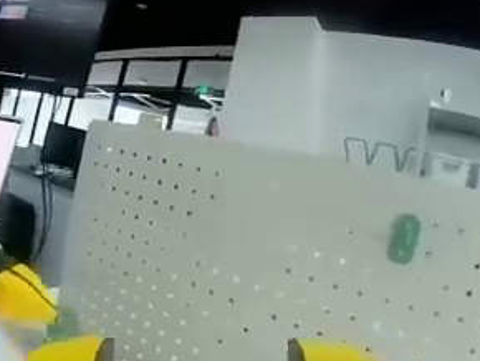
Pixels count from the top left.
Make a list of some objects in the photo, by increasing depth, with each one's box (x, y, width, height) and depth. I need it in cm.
green plastic hook: [387, 214, 35, 49], 26.5 cm
white storage bin: [424, 152, 46, 35], 167.3 cm
black computer monitor: [41, 123, 45, 49], 268.8 cm

